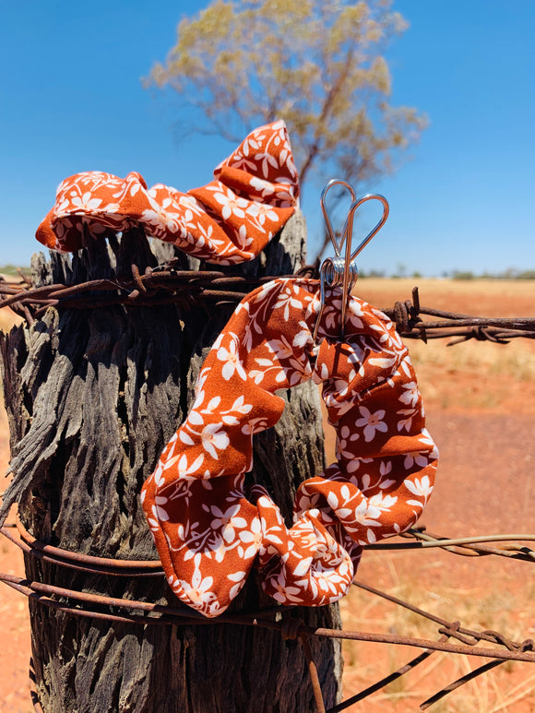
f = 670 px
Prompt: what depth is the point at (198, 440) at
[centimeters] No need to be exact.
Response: about 22 centimeters

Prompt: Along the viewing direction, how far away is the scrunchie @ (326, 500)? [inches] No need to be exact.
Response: about 9 inches

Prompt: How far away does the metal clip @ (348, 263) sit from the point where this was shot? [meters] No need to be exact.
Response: about 0.22 meters

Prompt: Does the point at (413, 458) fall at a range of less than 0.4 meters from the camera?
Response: yes

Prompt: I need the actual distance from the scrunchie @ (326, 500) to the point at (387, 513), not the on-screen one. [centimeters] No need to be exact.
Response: about 2 centimeters

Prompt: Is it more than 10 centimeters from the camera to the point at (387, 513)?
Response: yes

